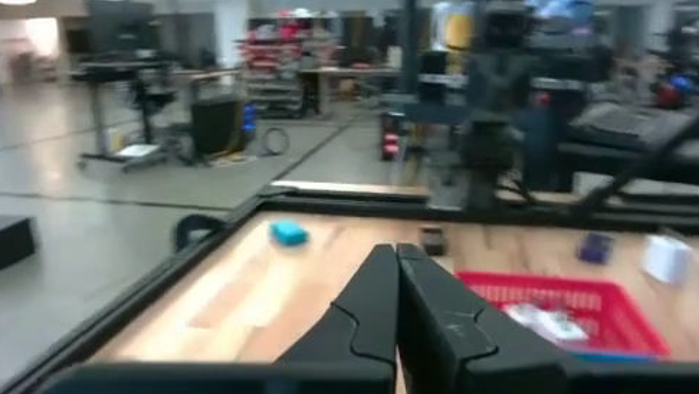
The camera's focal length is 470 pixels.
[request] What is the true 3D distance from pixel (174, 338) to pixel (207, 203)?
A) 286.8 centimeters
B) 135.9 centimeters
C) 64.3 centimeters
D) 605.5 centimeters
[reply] A) 286.8 centimeters
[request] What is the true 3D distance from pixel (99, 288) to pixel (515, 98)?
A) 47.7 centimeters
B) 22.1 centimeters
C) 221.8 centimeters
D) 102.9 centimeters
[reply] C) 221.8 centimeters
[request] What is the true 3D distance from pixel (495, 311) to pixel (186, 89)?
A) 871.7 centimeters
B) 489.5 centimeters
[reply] B) 489.5 centimeters
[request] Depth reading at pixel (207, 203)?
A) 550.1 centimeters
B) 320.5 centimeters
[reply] B) 320.5 centimeters
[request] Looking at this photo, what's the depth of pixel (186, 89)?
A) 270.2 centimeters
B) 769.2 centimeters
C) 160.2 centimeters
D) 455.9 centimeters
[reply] D) 455.9 centimeters
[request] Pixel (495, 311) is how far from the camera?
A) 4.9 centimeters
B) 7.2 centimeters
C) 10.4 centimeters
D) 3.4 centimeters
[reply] B) 7.2 centimeters
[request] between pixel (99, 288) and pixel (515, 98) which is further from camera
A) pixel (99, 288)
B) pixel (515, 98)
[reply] A) pixel (99, 288)
